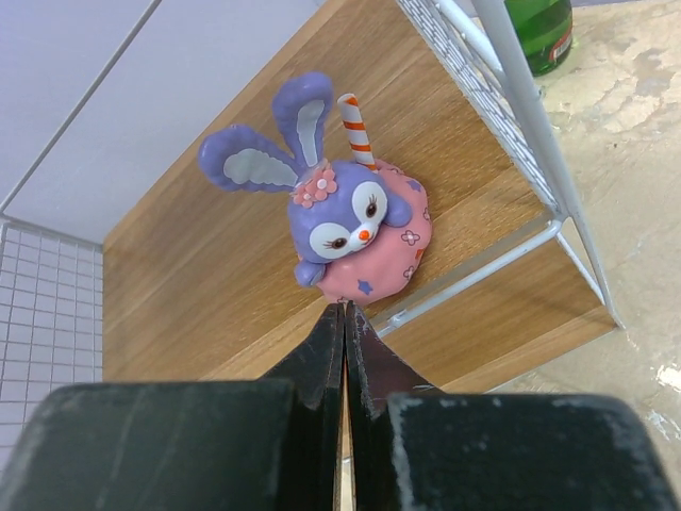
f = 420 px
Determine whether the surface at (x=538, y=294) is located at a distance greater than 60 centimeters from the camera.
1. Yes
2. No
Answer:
2. No
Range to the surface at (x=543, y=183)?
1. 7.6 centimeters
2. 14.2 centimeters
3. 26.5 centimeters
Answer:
2. 14.2 centimeters
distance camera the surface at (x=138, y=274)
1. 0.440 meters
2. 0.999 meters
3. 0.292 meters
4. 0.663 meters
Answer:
3. 0.292 meters
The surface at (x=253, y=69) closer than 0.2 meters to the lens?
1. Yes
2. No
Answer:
2. No
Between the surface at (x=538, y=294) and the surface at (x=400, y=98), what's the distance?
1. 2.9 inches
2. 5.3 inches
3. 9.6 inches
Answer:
3. 9.6 inches
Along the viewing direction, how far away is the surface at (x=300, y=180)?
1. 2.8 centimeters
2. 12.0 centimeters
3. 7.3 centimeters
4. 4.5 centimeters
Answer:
2. 12.0 centimeters
